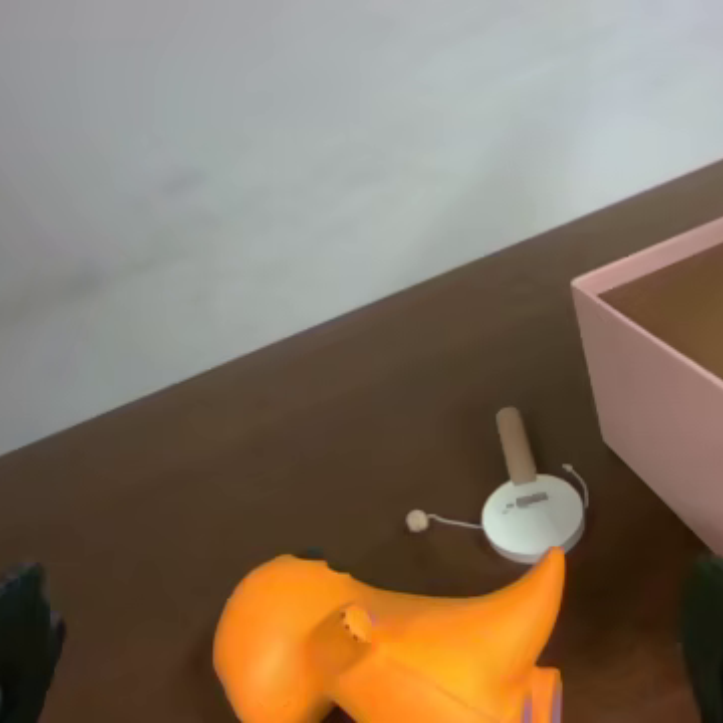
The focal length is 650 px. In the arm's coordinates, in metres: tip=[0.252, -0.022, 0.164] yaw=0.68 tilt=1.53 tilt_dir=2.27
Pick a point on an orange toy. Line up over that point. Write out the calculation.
Orange toy: at (328, 641)
Going straight down, the gripper lands: below the picture
Error right in the picture ~ -0.057 m
Error up in the picture ~ 0.091 m
Picture right, in the arm's axes = (cos(yaw), sin(yaw)) = (cos(0.68), sin(0.68)) = (0.778, 0.629)
Picture up, in the arm's axes = (-sin(yaw), cos(yaw)) = (-0.629, 0.778)
Move = error right * picture right + error up * picture up = -0.057 * (0.778, 0.629) + 0.091 * (-0.629, 0.778) = (-0.102, 0.035) m
Target = tip + move = (0.252, -0.022) + (-0.102, 0.035) = (0.150, 0.013) m
Length of the move = sqrt((-0.102)**2 + 0.035**2) = 0.108 m
Lined up before moving (within 0.02 m)? 0.108 >= 0.02, so no
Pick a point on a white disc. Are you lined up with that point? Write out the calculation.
White disc: at (535, 511)
Going straight down, the gripper lands: below the picture
Error right in the picture ~ 0.028 m
Error up in the picture ~ 0.182 m
Picture right, in the arm's axes = (cos(yaw), sin(yaw)) = (cos(0.68), sin(0.68)) = (0.778, 0.629)
Picture up, in the arm's axes = (-sin(yaw), cos(yaw)) = (-0.629, 0.778)
Move = error right * picture right + error up * picture up = 0.028 * (0.778, 0.629) + 0.182 * (-0.629, 0.778) = (-0.093, 0.159) m
Target = tip + move = (0.252, -0.022) + (-0.093, 0.159) = (0.159, 0.137) m
Length of the move = sqrt((-0.093)**2 + 0.159**2) = 0.184 m
Lined up (within 0.02 m)? 0.184 >= 0.02, so no
